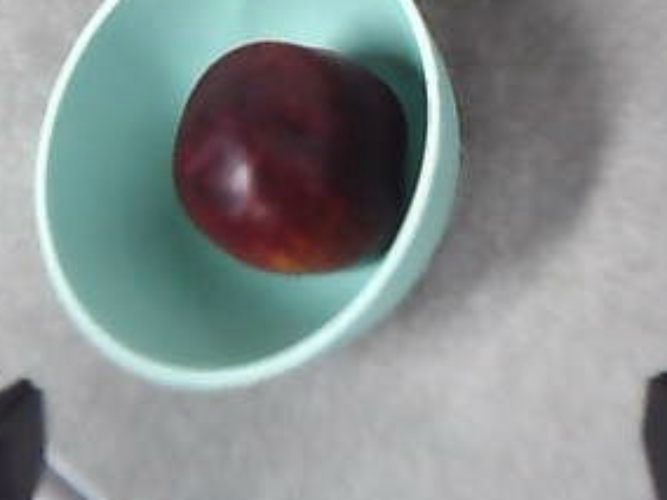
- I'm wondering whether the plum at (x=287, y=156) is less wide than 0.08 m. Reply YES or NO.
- YES
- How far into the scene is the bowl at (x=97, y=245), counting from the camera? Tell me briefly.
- Estimated at 0.288 m.
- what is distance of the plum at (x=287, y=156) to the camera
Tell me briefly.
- Estimated at 0.252 m.
